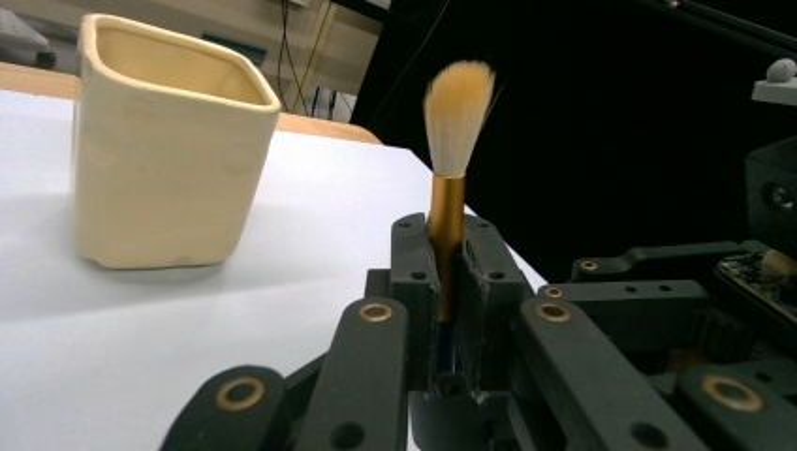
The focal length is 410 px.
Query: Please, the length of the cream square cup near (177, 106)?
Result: 128mm
